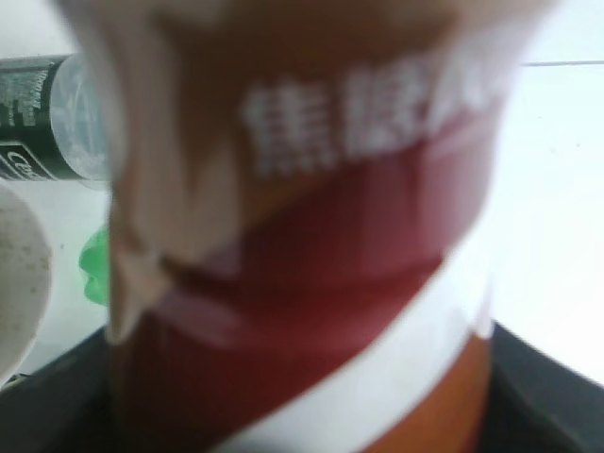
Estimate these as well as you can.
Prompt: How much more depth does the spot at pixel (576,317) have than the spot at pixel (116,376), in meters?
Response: 0.309 metres

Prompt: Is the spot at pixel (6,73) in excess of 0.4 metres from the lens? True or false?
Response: false

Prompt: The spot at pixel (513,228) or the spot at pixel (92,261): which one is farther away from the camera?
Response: the spot at pixel (513,228)

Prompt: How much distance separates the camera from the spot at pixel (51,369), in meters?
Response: 0.076 metres

